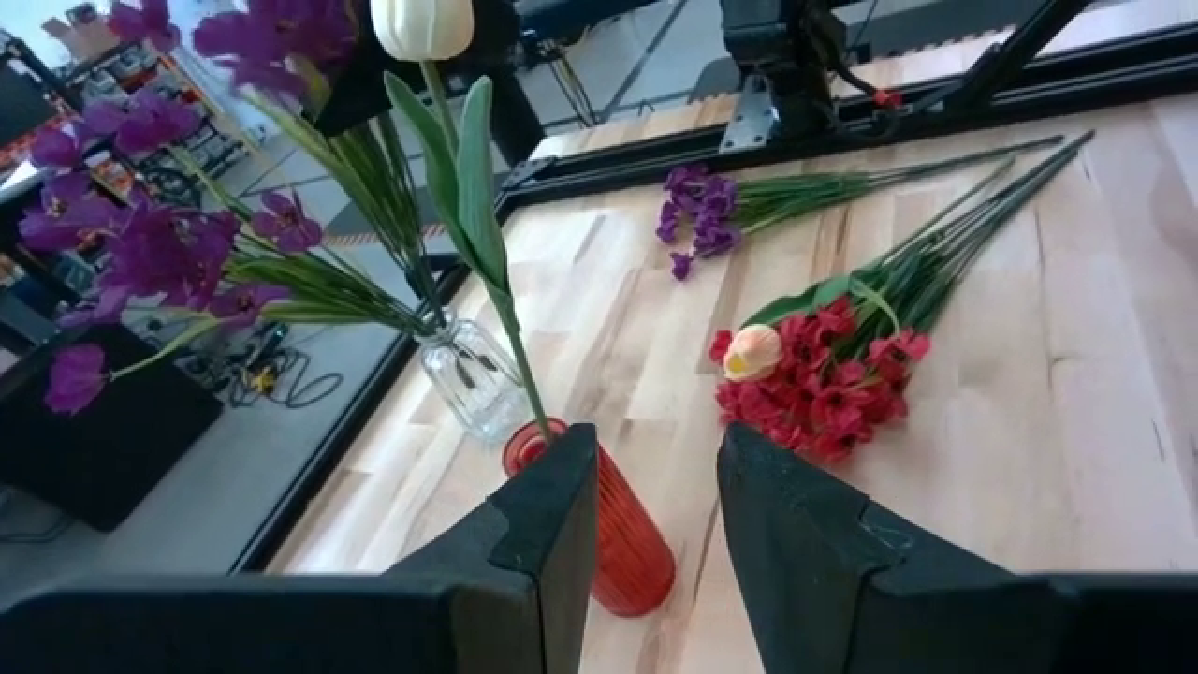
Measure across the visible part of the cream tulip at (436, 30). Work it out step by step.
True size ≈ 3.0 cm
Opposite edges: (375, 30), (472, 30)
Size in the image = 472 - 375 = 97 px
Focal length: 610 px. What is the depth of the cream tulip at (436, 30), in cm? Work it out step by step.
Distance from the camera = focal length · true size / size in the image = 610 · 3.0 / 97 = 18.9 cm
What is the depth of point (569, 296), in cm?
59.1
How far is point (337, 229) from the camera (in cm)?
344.3
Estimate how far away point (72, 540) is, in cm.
230.0
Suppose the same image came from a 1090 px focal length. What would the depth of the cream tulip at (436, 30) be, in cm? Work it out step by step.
Distance from the camera = focal length · true size / size in the image = 1090 · 3.0 / 97 = 33.7 cm
